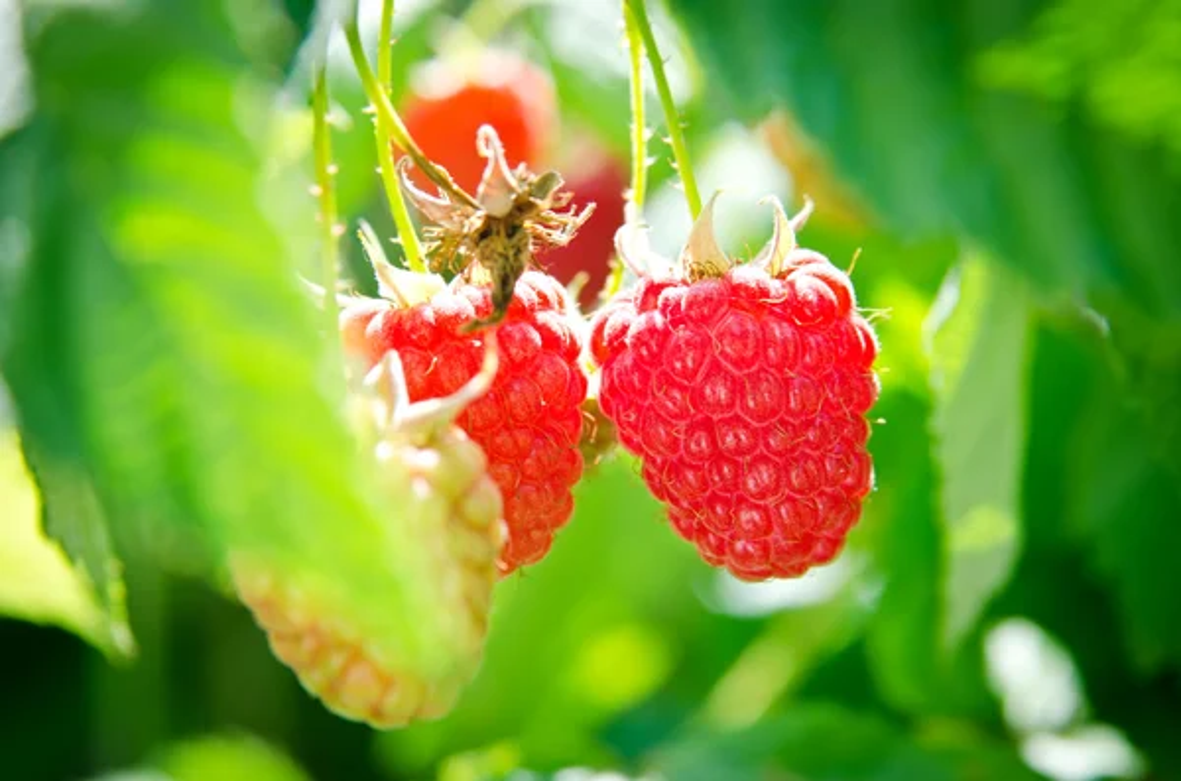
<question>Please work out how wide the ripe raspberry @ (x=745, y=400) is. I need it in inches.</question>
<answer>0.7 in</answer>
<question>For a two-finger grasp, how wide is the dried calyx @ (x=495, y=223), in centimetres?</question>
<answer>1.2 cm</answer>
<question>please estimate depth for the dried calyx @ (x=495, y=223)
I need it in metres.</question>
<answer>0.171 m</answer>
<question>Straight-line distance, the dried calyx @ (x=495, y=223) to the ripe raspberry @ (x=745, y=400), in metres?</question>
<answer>0.022 m</answer>
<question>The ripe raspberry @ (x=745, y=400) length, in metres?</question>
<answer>0.026 m</answer>
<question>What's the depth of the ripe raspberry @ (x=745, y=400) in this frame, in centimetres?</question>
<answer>17.5 cm</answer>
